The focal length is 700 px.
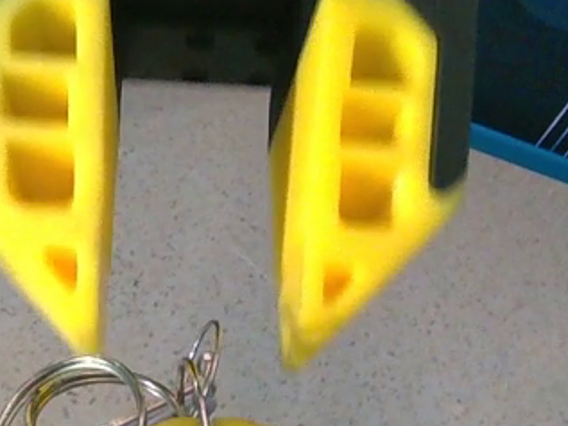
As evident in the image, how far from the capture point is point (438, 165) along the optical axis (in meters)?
0.117

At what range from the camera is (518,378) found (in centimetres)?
49.3

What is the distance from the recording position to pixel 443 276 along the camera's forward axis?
54.2 cm

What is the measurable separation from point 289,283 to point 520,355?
437 millimetres

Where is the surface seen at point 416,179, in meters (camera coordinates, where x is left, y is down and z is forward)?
(-0.021, -0.005, 0.116)

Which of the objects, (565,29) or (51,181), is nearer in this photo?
(51,181)

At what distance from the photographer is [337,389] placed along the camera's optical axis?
416mm

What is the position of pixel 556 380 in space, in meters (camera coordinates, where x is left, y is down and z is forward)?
(-0.185, 0.115, 0.508)

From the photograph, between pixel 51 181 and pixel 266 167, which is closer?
pixel 51 181

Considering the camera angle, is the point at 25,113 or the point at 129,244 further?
the point at 129,244

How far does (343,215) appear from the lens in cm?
12.1

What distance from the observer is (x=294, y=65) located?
147 mm

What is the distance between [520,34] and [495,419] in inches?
16.80

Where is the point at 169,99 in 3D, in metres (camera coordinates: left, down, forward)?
(0.095, -0.093, 0.568)

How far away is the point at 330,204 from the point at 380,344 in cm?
35.9

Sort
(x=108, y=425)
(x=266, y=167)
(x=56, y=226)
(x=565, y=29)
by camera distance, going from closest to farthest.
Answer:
(x=56, y=226) < (x=108, y=425) < (x=266, y=167) < (x=565, y=29)

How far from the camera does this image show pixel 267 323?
1.412 feet

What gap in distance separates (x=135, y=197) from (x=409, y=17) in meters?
0.365

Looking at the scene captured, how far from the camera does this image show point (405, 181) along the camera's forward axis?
0.379 ft

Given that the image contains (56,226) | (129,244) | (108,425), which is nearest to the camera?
(56,226)

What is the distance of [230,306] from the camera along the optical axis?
427mm

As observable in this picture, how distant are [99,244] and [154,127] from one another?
433mm

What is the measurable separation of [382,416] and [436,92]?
1.082 feet
